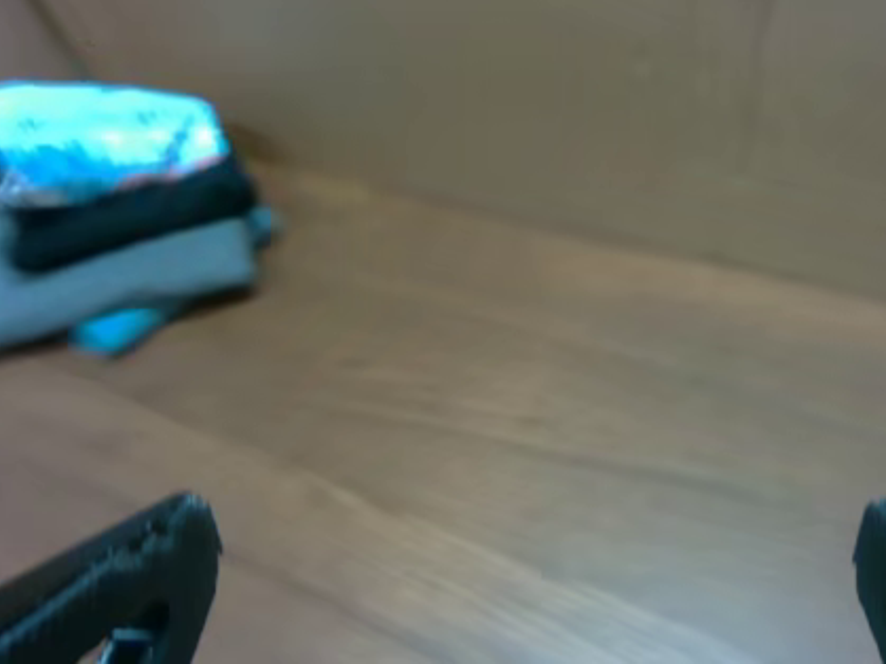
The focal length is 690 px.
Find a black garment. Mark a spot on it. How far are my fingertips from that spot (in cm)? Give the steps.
Where the fingertips would meet: pixel (534, 532), depth ≈ 9.5 cm
Black garment: pixel (64, 233), depth ≈ 64.3 cm
Forward = object depth − fingertip depth = 64.3 − 9.5 = 54.8 cm
Right of the fingertips ≈ -44.5 cm
Down from the fingertips ≈ -7.9 cm
Total distance = √(forward² + right² + down²) = √(54.8² + (-44.5)² + (-7.9)²) = 71.0 cm
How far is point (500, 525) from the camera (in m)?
0.52
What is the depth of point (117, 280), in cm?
65.5
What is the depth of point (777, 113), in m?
0.59
